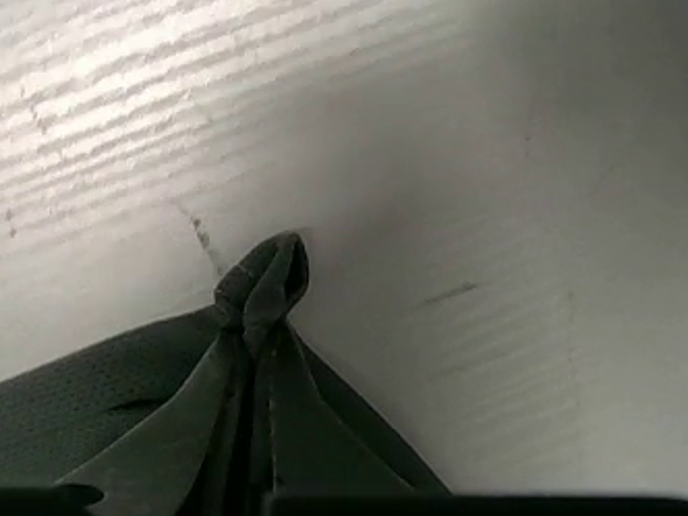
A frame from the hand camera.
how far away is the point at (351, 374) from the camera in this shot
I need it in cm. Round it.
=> 15 cm from the camera.
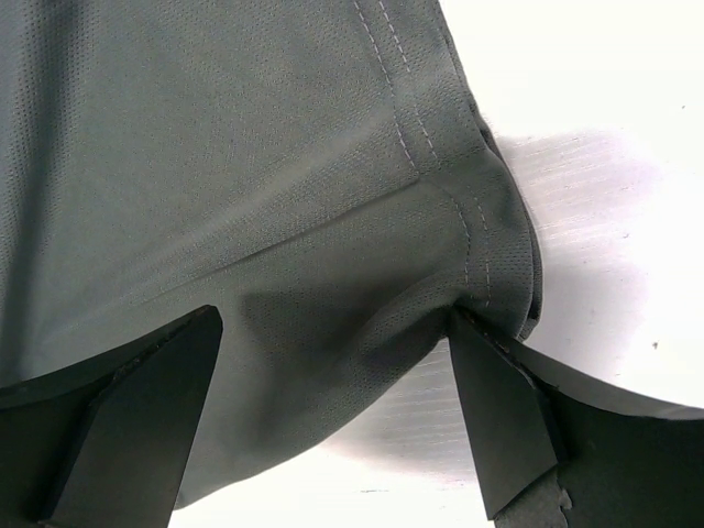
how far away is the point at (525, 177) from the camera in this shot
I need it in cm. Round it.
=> 13 cm from the camera.
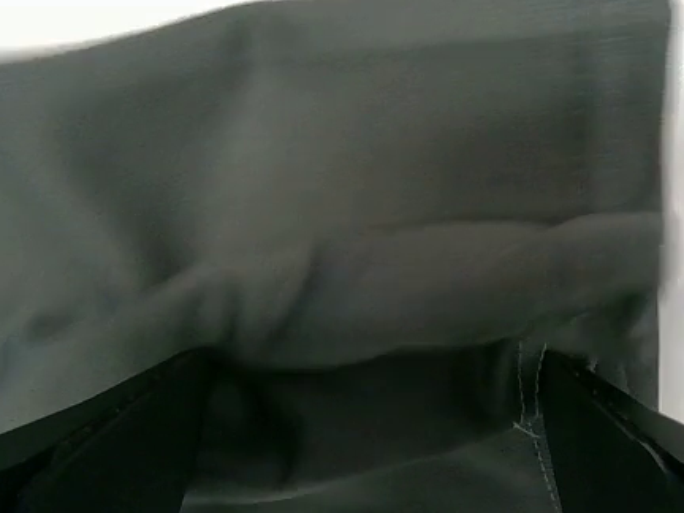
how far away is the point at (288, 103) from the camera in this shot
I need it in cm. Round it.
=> 14 cm from the camera.
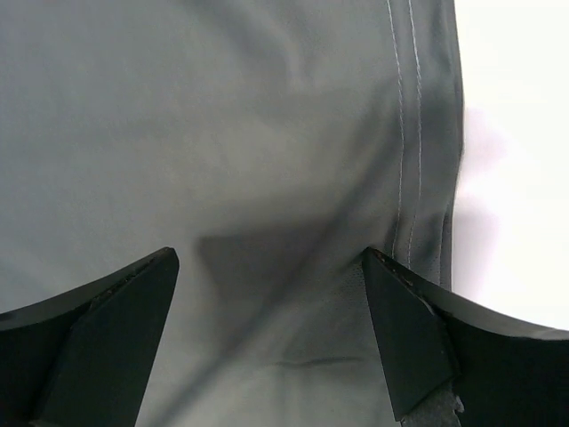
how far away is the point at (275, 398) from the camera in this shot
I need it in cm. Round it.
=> 18 cm from the camera.
